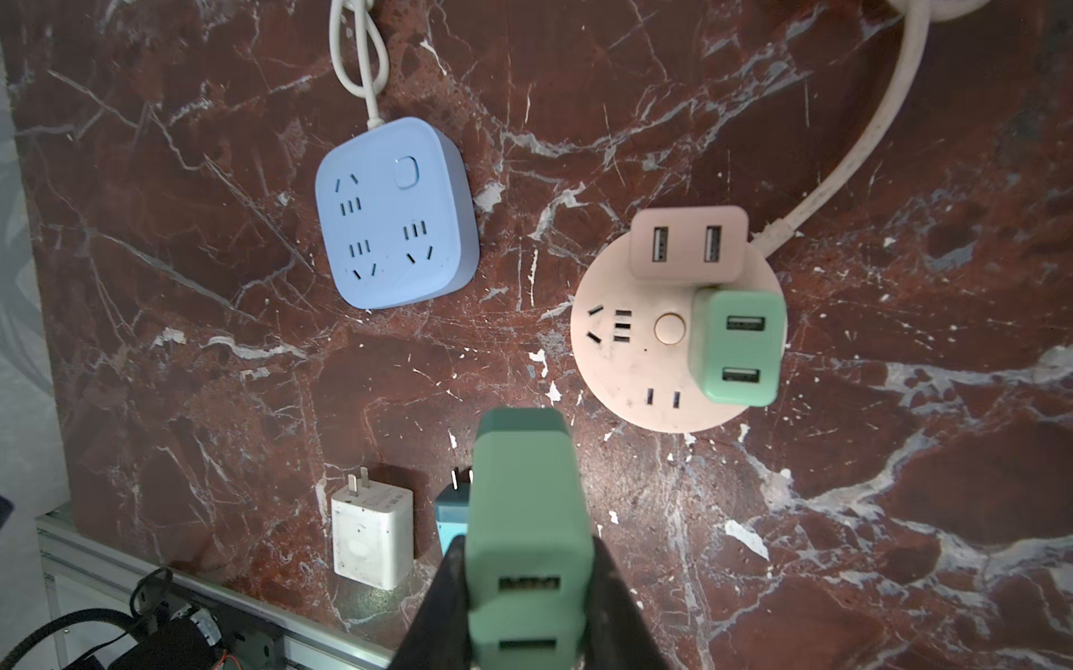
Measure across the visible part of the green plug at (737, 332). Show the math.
Actual size ≈ 4.0 cm
Endpoints: (732, 403), (741, 290)
Size in pixels = sqrt((741 - 732)^2 + (403 - 290)^2) = 113 px
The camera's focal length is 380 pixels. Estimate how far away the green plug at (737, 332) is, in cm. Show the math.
Depth = focal length * actual size / size in pixels = 380 * 4.0 / 113 = 13.5 cm
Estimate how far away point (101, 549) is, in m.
0.445
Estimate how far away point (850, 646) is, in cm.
20.6
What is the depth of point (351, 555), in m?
0.273
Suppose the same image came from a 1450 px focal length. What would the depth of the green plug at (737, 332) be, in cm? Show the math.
Depth = focal length * actual size / size in pixels = 1450 * 4.0 / 113 = 51.3 cm
